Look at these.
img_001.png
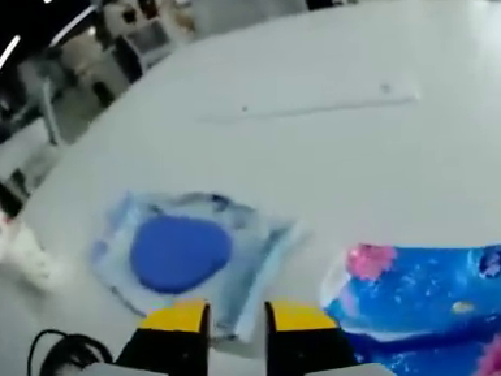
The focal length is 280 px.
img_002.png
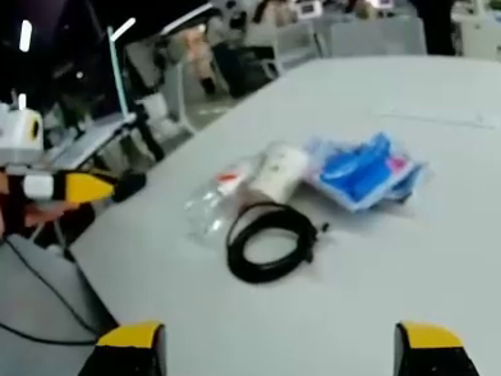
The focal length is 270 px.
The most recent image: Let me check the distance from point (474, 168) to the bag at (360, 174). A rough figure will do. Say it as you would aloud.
eighteen centimetres
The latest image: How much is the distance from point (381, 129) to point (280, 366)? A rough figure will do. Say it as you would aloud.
forty-two centimetres
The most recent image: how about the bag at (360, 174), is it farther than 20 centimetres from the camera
yes
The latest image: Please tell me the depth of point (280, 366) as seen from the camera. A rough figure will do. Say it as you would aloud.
twenty centimetres
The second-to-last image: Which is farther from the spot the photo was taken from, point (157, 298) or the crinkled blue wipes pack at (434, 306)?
point (157, 298)
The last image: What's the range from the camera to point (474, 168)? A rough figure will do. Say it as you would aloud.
twenty-nine centimetres
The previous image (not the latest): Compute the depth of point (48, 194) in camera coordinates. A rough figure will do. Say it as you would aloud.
forty-six centimetres
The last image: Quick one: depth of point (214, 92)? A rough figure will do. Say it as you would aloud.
four hundred forty-three centimetres
